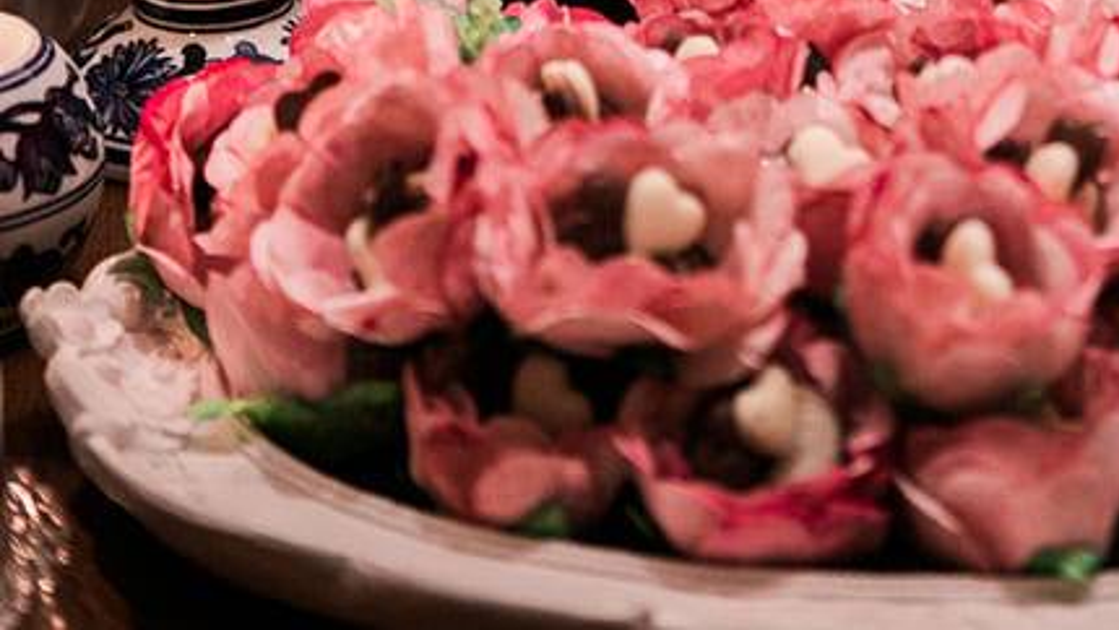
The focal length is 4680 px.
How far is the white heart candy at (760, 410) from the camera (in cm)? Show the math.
Opposite edges: (772, 364), (772, 457)
True span ≈ 2.3 cm
Apparent span = 457 - 364 = 93 px
Distance from the camera = focal length × true span / apparent span = 4680 × 2.3 / 93 = 115.7 cm
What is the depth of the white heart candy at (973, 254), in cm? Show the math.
Opposite edges: (962, 221), (995, 300)
True span ≈ 2.1 cm
Apparent span = √((995 - 962)² + (300 - 221)²) = 86 px
Distance from the camera = focal length × true span / apparent span = 4680 × 2.1 / 86 = 114.3 cm
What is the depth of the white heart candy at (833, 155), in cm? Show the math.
Opposite edges: (786, 157), (870, 158)
True span ≈ 2.2 cm
Apparent span = √((870 - 786)² + (158 - 157)²) = 84 px
Distance from the camera = focal length × true span / apparent span = 4680 × 2.2 / 84 = 122.6 cm
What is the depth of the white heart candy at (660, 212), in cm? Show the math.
Opposite edges: (657, 167), (657, 258)
True span ≈ 2.3 cm
Apparent span = 258 - 167 = 91 px
Distance from the camera = focal length × true span / apparent span = 4680 × 2.3 / 91 = 118.3 cm
